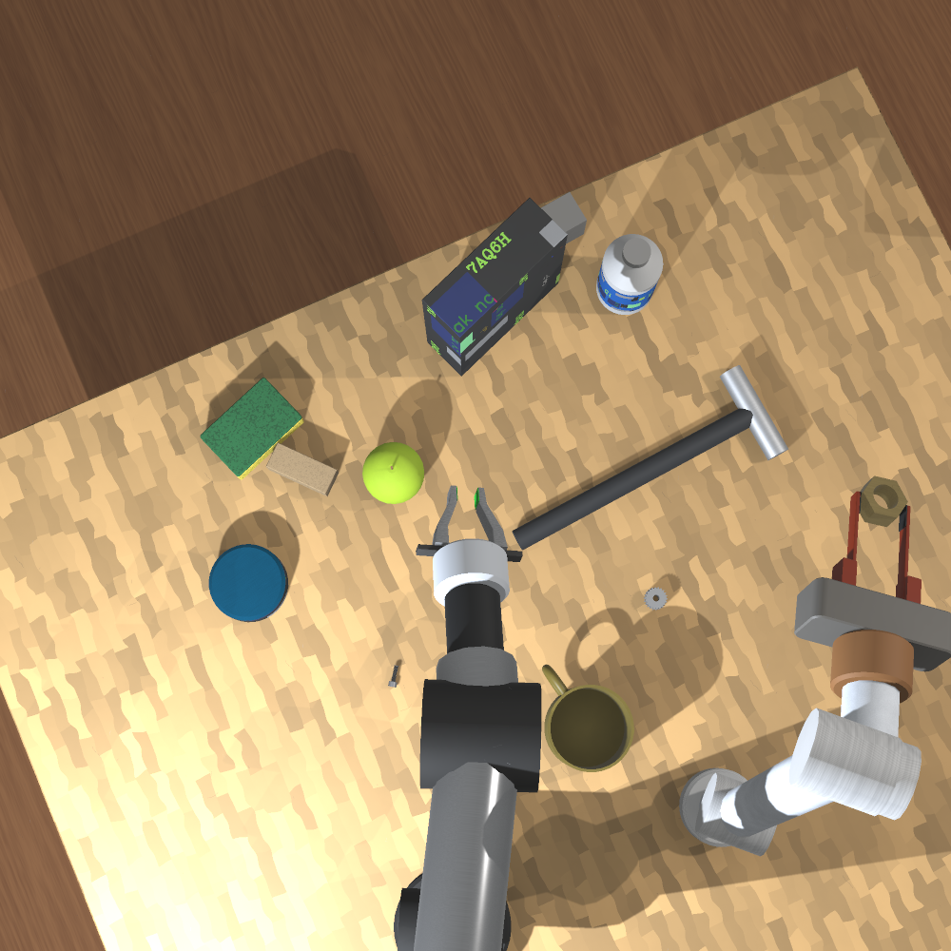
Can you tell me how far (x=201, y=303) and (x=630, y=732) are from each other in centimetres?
131.4

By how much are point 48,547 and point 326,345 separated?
38.9cm

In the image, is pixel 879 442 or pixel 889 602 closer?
pixel 889 602

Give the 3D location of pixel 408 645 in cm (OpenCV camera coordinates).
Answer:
(-7.5, 19.0, 176.4)

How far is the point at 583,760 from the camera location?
1.741m

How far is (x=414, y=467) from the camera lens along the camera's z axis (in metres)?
1.738

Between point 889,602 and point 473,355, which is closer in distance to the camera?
point 889,602

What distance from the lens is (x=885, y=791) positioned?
1.197 meters

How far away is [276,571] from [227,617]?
84 mm

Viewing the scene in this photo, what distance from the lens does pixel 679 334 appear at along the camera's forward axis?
1817 millimetres

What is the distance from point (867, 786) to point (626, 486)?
62.5 cm

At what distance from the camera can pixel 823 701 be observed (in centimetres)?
175.4

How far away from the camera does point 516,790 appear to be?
138.8cm

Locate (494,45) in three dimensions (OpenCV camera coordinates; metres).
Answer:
(0.032, -0.749, 2.746)

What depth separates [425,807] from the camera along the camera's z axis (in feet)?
5.699

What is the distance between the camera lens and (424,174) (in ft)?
8.892

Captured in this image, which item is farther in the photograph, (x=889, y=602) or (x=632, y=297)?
(x=632, y=297)

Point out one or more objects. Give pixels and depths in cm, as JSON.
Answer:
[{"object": "bottle", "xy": [629, 274], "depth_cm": 170.6}, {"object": "hammer", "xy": [666, 460], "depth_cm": 177.0}]
